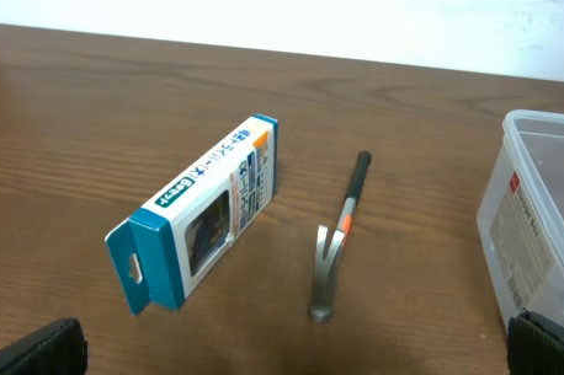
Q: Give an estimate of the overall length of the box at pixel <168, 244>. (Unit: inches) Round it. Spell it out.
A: six inches
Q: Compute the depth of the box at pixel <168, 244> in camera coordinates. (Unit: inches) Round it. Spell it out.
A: nine inches
